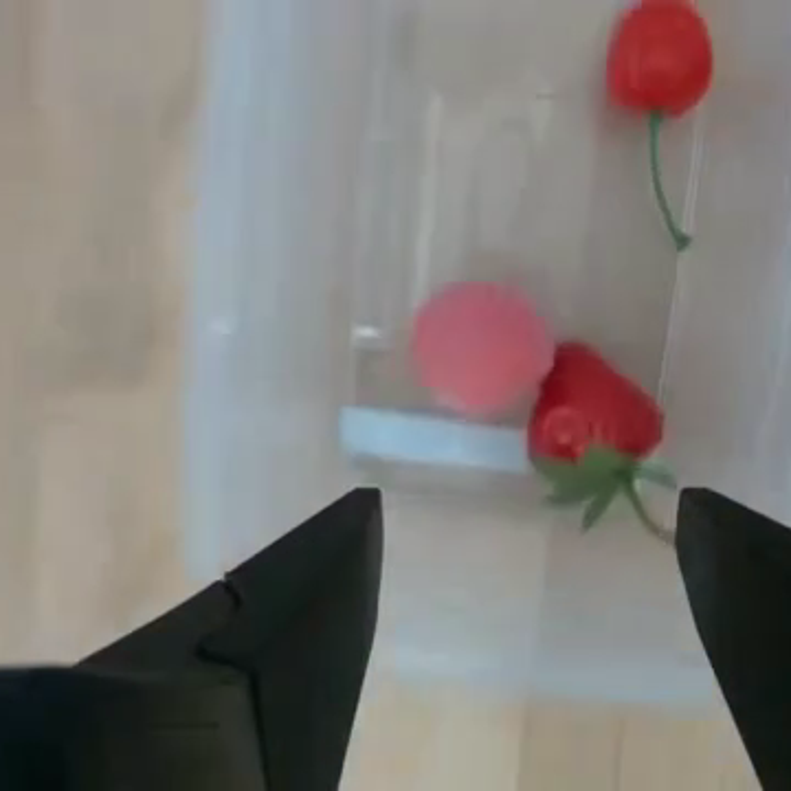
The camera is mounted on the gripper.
Could you estimate how far the strawberry located at [594, 411] is from the camera? No need to be exact. Don't use digits.
=> Sixteen centimetres
Where does the strawberry located at [594, 411] sit, left or right, with respect to the gripper?
=> Right
